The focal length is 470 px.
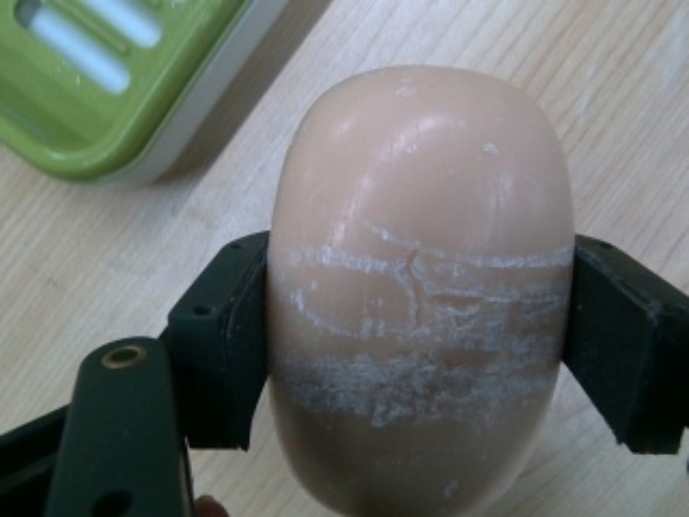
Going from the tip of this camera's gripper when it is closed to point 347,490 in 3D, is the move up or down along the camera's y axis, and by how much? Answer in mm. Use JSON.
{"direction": "down", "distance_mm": 36}

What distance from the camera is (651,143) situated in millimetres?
147

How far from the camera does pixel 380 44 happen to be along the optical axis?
15.0cm

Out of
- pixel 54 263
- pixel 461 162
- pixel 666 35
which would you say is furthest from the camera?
pixel 54 263

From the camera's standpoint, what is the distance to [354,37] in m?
0.150

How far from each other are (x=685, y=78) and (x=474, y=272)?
5.29 inches

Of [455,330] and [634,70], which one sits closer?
[455,330]

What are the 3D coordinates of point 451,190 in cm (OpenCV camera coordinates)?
(1.5, -0.9, 6.4)

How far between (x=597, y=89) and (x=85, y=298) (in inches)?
7.34

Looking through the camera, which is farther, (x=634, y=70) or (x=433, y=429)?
(x=634, y=70)

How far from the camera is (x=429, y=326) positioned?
0.219 feet

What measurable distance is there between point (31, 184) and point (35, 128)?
41mm

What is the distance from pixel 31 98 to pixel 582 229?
6.92 inches

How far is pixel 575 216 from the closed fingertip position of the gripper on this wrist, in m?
0.075

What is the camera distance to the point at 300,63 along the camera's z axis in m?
0.153

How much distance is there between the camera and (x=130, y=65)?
149mm

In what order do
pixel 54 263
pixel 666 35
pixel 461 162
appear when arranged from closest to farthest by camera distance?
1. pixel 461 162
2. pixel 666 35
3. pixel 54 263

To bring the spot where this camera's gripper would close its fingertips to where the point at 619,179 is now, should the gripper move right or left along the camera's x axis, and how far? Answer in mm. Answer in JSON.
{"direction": "right", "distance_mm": 75}

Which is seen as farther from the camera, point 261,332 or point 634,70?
point 634,70

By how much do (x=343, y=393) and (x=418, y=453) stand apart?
0.61 inches

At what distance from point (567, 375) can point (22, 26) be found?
0.679 feet

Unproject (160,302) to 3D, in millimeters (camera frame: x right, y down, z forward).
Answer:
(-63, 15, 164)

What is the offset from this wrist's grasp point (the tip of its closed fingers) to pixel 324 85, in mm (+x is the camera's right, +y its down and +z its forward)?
(-22, -59, 42)

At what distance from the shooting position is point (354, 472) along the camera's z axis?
7.4 cm

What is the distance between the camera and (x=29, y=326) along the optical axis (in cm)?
16.9

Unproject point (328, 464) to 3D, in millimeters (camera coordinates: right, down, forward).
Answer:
(-2, 33, 75)

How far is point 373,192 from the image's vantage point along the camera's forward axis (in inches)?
2.53
